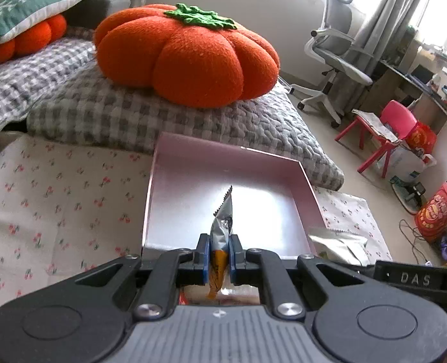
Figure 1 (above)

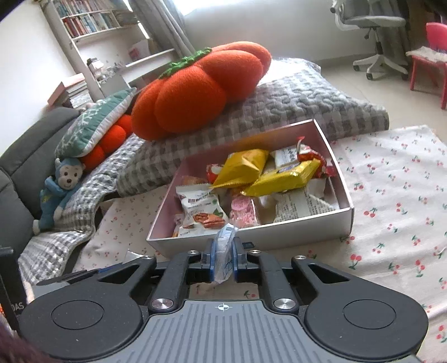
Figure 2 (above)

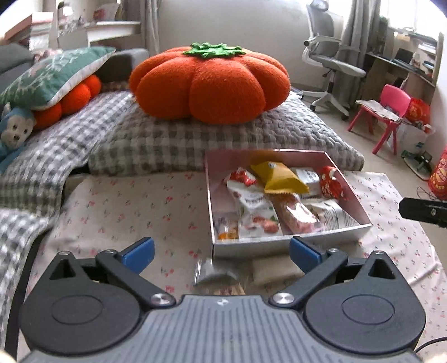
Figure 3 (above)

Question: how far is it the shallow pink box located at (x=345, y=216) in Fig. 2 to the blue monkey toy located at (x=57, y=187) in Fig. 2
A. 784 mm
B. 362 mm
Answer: A

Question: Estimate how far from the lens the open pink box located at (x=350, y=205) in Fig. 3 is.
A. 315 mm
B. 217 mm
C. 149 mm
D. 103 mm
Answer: A

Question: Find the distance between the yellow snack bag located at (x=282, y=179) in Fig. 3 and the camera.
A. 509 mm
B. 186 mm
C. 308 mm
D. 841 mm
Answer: C

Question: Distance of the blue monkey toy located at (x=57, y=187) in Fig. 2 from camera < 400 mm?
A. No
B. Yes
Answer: A

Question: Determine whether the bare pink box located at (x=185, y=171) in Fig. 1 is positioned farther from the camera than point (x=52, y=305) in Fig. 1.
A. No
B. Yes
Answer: B

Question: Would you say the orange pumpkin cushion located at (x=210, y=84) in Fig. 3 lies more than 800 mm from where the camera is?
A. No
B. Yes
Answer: A

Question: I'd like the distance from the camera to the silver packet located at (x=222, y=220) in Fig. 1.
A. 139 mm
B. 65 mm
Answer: A

